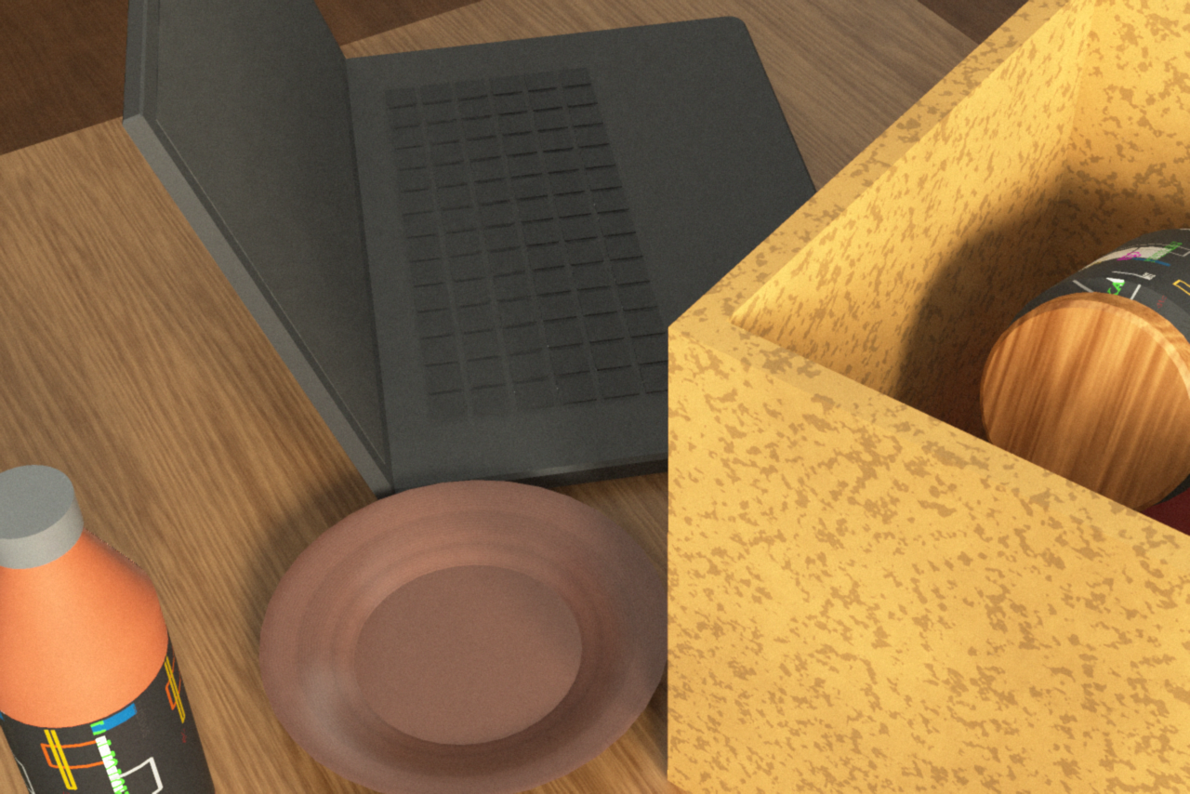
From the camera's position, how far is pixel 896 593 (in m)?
0.511

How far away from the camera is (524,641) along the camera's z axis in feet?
2.301

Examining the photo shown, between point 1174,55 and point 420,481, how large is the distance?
1.123ft

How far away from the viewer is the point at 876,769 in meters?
0.568

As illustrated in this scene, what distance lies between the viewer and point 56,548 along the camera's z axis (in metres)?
0.524

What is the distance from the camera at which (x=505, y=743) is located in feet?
2.178

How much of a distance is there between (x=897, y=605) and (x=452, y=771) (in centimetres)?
20.7

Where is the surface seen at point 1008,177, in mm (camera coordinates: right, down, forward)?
(151, -80, 652)

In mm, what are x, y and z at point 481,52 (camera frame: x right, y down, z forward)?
(-63, -192, 998)

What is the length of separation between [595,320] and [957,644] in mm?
352

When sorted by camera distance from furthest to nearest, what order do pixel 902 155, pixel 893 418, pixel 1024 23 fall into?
1. pixel 1024 23
2. pixel 902 155
3. pixel 893 418

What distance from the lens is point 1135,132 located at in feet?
2.204

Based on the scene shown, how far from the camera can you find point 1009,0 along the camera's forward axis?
2.626 meters

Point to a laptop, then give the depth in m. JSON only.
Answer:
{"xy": [467, 221], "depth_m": 0.884}

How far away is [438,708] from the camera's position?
26.71 inches

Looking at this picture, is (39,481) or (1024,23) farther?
(1024,23)

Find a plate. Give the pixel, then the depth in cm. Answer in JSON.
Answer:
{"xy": [464, 640], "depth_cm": 70.3}

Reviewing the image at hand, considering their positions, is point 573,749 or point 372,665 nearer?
point 573,749

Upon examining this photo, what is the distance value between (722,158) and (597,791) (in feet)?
1.249
